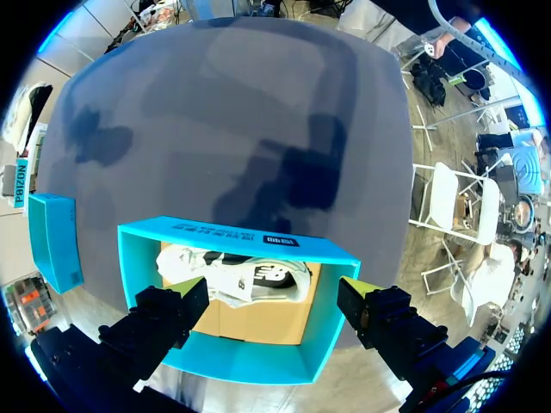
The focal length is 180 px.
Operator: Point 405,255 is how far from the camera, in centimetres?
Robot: 122.3cm
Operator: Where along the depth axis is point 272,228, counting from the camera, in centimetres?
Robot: 36.2cm
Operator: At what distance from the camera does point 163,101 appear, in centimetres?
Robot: 32.6cm
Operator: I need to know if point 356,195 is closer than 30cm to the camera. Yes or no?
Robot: no
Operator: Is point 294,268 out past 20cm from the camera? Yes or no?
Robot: yes
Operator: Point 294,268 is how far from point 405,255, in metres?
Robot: 1.477m
